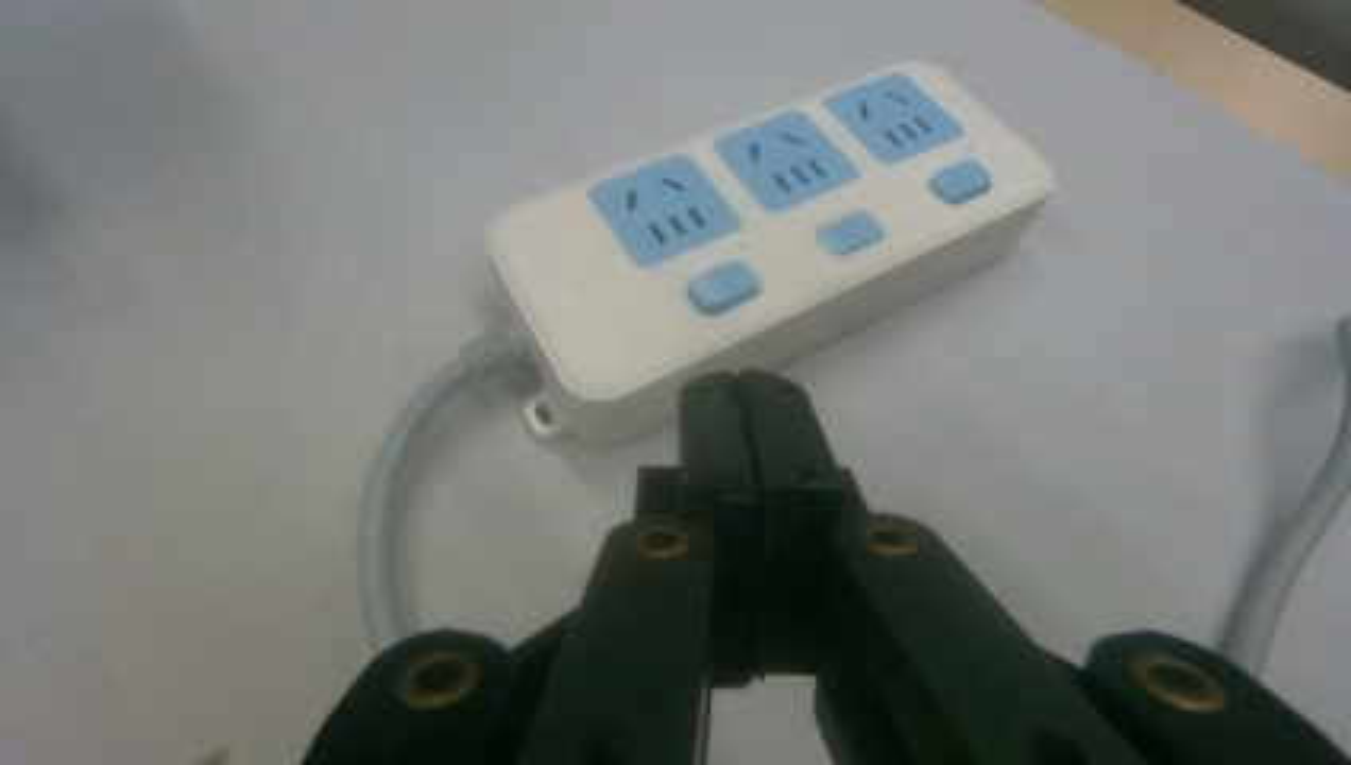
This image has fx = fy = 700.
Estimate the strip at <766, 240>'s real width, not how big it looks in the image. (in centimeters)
7.3 centimeters
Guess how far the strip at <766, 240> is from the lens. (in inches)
7.7 inches
